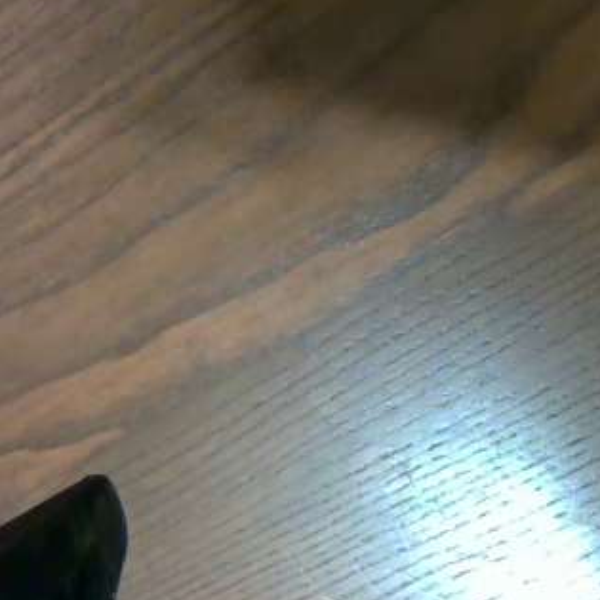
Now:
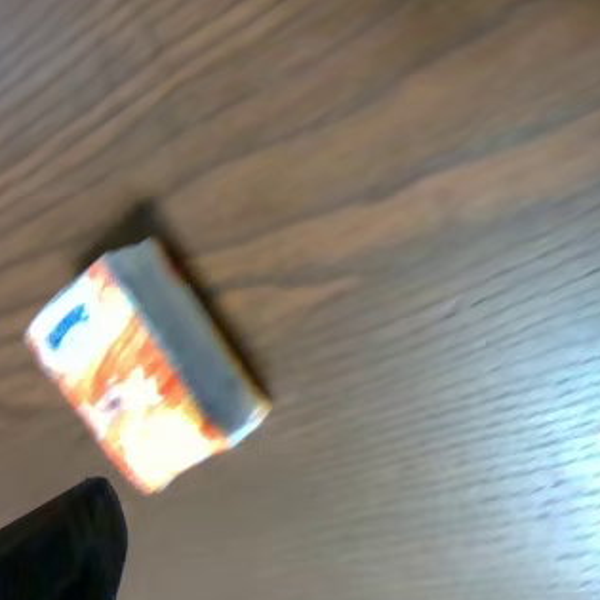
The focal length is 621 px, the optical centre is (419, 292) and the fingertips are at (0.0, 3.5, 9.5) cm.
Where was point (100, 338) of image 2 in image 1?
out of view
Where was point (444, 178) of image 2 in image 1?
[188, 326]
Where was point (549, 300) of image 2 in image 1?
[300, 427]
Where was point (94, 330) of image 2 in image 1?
out of view
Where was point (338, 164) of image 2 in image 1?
[83, 323]
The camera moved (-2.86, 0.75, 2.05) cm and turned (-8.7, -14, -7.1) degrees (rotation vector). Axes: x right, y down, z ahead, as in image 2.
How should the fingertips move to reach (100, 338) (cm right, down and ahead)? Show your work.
In image 1: out of view, so can't triangulate
Depth by eye ~ 19.7 cm
Right of the camera = (x - centre x) * depth / focal length = (100 - 419) * 19.7 / 621 = -10.1 cm
Down from the camera = (y - centre y) * depth / focal length = (338 - 292) * 19.7 / 621 = 1.5 cm
From the fingertips = (right, down, depth) - fingertips = (-10.1, 1.5, 19.7) - (0.0, 3.5, 9.5) = (-10.1, -2.0, 10.2) cm
If I closed now, would that point be between the fingertips? no
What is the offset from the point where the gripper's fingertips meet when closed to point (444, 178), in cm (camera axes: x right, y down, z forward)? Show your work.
In image 1: (188, 326)
Lens distortion: small
With the camera's turn undone = (188, 326) rotated by (8.7, 14, 7.1) degrees = (352, 214)
Parallax in x = 352 - 444 = -92 px
Pixels from centre = 352 - 419 = -67 px
Depth = (focal length * move right - pixels from centre * move ahead) / parallax = (621 * (-2.86) - (-67) * 2.05) / (-92) = (-1776.06 - (-137.35)) / (-92) = -1638.71 / (-92) = 17.8 cm
Right of the camera = (x - centre x) * depth / focal length = (444 - 419) * 17.8 / 621 = 0.7 cm
Down from the camera = (y - centre y) * depth / focal length = (178 - 292) * 17.8 / 621 = -3.3 cm
From the fingertips = (right, down, depth) - fingertips = (0.7, -3.3, 17.8) - (0.0, 3.5, 9.5) = (0.7, -6.8, 8.3) cm
If I closed now, would that point be between the fingertips? no
